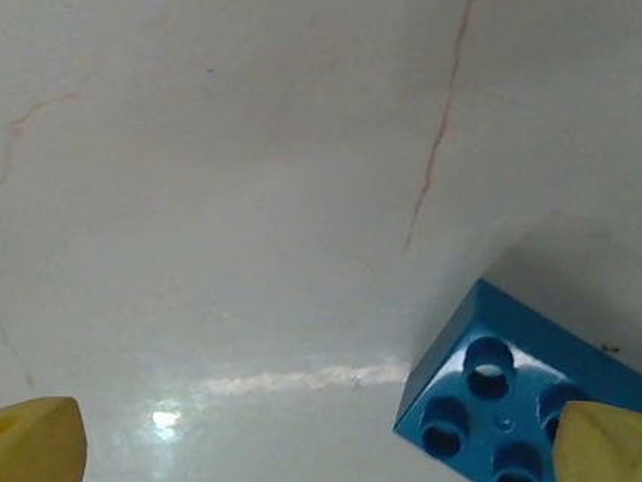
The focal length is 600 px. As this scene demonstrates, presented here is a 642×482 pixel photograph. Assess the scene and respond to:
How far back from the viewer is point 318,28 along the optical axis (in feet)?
0.388

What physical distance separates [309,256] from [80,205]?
0.201 feet

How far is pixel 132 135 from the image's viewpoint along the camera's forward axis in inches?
5.47

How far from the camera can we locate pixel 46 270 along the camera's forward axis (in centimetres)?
16.1

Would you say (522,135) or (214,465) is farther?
(214,465)

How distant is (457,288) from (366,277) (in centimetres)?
2.0

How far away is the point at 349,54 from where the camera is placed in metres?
0.118

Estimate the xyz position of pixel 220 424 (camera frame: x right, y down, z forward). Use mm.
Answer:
(-26, 48, 160)

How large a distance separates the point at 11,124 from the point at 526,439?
13.8cm

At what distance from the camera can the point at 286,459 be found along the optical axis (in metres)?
0.157

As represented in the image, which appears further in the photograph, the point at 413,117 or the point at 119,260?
the point at 119,260

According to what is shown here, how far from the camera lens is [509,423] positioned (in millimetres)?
114

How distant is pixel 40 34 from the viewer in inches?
5.41

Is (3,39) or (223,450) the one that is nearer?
(3,39)

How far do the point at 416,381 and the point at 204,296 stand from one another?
0.055 m

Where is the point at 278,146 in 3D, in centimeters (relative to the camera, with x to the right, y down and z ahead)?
(-0.9, -2.1, 12.9)

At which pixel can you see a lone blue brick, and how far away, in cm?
(537,421), 11.2 cm

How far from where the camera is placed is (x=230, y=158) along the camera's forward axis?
0.134 metres
